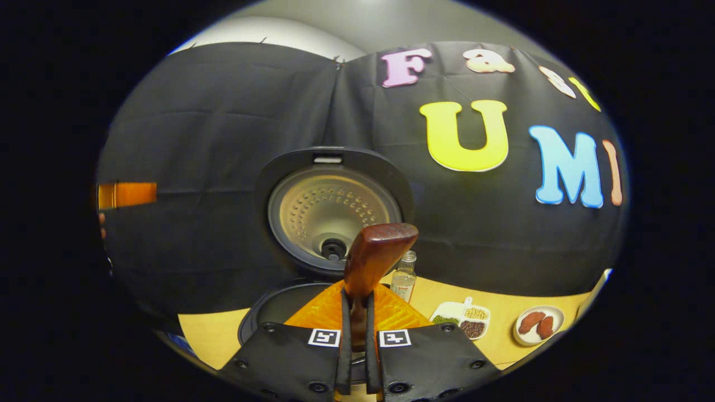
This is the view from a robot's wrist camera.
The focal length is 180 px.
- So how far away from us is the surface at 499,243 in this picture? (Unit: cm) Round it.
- Close to 46cm.
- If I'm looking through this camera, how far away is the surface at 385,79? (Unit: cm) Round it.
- Depth: 72cm.
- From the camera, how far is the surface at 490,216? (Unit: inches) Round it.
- 19in from the camera.
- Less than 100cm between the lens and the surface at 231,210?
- Yes.
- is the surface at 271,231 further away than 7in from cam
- Yes.
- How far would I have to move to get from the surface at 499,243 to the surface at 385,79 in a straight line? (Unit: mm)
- Roughly 990mm.
